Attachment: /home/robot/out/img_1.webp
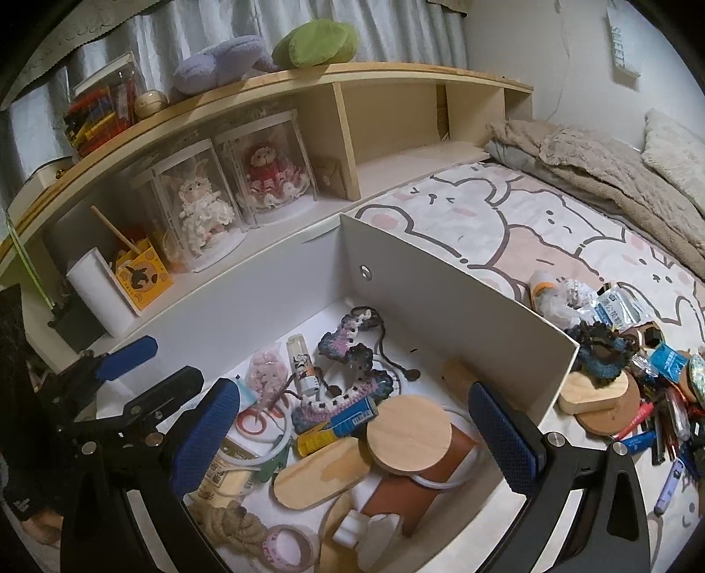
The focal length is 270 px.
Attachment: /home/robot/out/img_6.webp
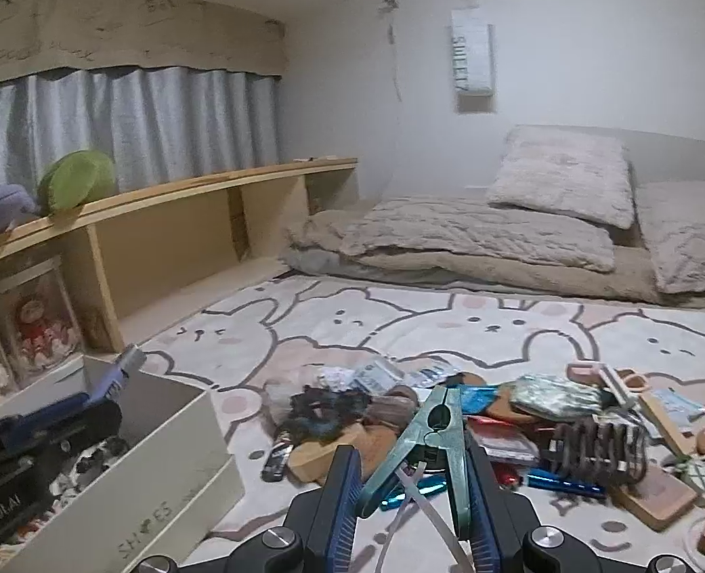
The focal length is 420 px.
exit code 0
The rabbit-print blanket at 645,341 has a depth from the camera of 578 millimetres.
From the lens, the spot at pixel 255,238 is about 1350 millimetres away.
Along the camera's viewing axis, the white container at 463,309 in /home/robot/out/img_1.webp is 212 millimetres out.
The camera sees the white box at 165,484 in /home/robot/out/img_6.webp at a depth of 289 millimetres.
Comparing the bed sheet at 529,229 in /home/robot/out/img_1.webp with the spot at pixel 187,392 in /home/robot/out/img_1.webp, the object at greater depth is the bed sheet at 529,229 in /home/robot/out/img_1.webp.
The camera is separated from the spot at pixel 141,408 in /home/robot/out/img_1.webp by 97 millimetres.
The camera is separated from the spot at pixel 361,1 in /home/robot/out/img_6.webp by 1288 millimetres.
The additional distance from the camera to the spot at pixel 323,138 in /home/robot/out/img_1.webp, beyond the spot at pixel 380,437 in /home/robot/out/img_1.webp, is 268 millimetres.
